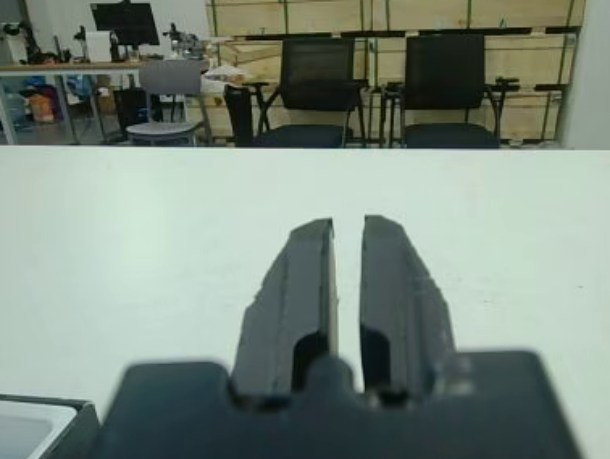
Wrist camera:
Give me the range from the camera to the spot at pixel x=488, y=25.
Approximately 260 centimetres.
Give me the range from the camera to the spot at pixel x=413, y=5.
Approximately 273 centimetres.
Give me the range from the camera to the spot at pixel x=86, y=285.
Approximately 32 centimetres.
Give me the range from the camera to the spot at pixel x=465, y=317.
Approximately 26 centimetres.
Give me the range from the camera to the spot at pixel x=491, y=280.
Approximately 29 centimetres.
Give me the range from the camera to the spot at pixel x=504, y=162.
Approximately 56 centimetres.
